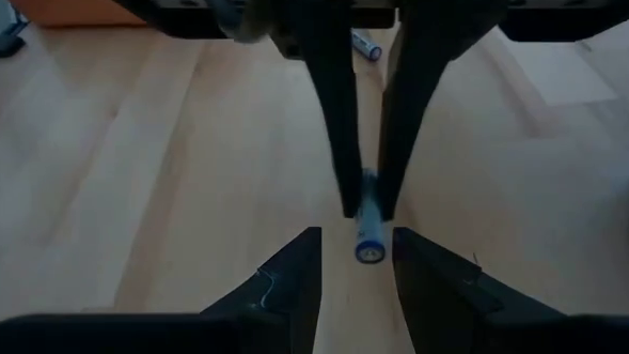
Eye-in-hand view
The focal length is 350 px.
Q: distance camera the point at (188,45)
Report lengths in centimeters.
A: ~29.6 centimeters
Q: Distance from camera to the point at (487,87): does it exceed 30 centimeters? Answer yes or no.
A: no
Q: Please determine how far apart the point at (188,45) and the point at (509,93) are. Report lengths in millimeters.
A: ~250 millimeters
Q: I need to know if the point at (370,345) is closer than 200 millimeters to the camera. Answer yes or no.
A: yes
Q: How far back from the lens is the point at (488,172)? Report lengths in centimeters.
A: ~17.5 centimeters
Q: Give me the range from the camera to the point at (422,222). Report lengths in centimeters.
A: ~16.0 centimeters
